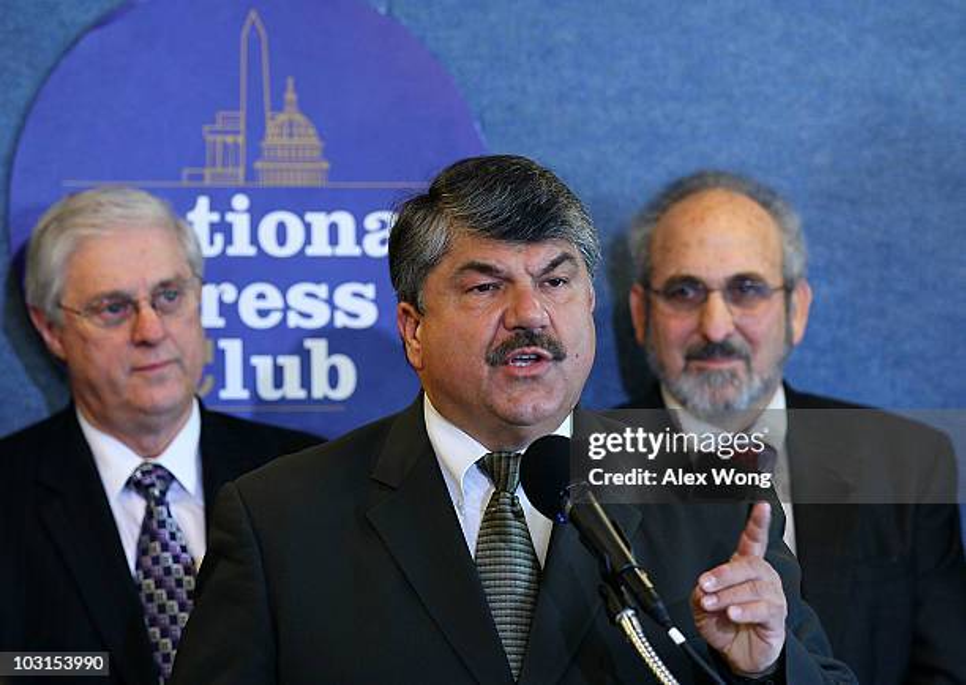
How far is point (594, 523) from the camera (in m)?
3.637
